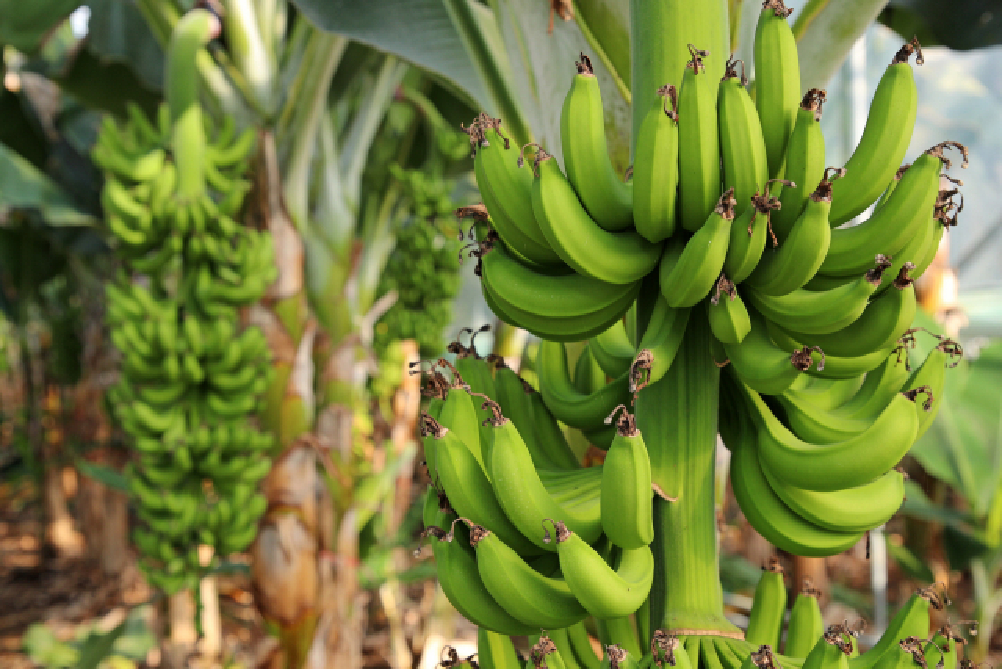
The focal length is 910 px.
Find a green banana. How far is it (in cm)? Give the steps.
Location: (697, 143)
Endpoints: (697, 49), (697, 229)
Size in pixels = 229 - 49 = 180 px
Actual size ≈ 12.8 cm
Distance = focal length * actual size / size in pixels = 910 * 12.8 / 180 = 64.7 cm
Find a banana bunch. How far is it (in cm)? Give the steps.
Location: (188, 326)
Endpoints: (179, 25), (198, 575)
Size in pixels = sqrt((198 - 179)^2 + (575 - 25)^2) = 550 px
Actual size ≈ 97.9 cm
Distance = focal length * actual size / size in pixels = 910 * 97.9 / 550 = 162.0 cm
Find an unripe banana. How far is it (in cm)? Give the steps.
Location: (880, 140)
Endpoints: (839, 224), (918, 43)
Size in pixels = sqrt((918 - 839)^2 + (224 - 43)^2) = 197 px
Actual size ≈ 14.4 cm
Distance = focal length * actual size / size in pixels = 910 * 14.4 / 197 = 66.5 cm
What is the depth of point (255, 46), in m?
1.81
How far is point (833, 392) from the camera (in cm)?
80.9
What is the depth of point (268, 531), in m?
1.83
